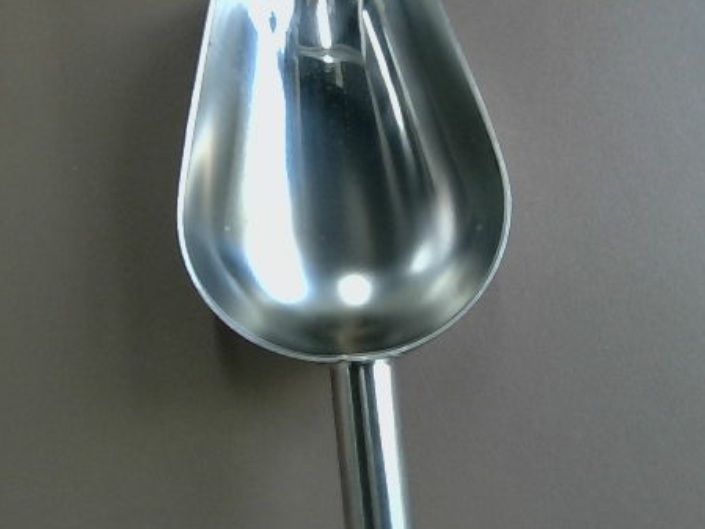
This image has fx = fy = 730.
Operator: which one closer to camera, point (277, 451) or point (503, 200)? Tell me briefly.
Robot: Point (503, 200), by the look of it.
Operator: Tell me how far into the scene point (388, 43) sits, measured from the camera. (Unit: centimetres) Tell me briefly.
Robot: Its depth is about 24.2 cm.
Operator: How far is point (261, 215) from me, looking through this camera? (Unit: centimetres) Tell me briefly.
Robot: 22.8 cm from the camera.
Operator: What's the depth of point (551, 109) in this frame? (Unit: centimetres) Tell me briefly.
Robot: It's 25.5 cm away.
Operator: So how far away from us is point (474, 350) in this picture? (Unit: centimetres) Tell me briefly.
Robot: The camera is 24.7 cm from point (474, 350).
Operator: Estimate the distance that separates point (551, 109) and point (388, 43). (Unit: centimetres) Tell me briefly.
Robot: Estimated: 6.3 cm.
